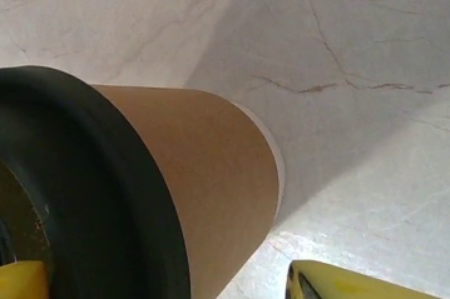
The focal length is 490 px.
- A guess about which side of the lid at column 40, row 212 the takeout coffee at column 203, row 162 is on turned out incorrect. Which side was guessed, left or right?
- left
- In a left-right flipped copy of this picture, which side would the lid at column 40, row 212 be on relative to the takeout coffee at column 203, row 162, right or left?
- right
